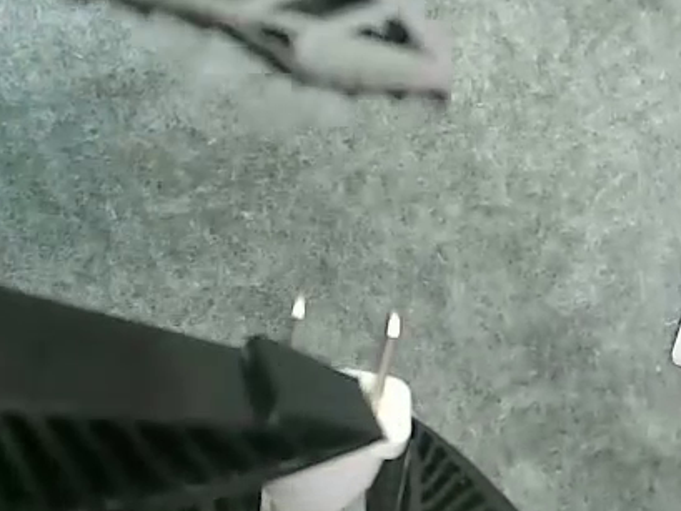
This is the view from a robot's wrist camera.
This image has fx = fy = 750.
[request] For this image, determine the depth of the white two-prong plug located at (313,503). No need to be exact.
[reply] 114 millimeters
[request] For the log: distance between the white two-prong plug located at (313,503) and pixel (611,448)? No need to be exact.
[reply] 195 millimeters
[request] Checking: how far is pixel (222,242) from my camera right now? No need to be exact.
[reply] 257 millimeters
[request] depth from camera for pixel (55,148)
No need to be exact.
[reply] 249 millimeters
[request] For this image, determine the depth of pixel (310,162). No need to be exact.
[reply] 258 millimeters
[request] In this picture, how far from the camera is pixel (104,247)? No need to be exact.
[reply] 253 millimeters
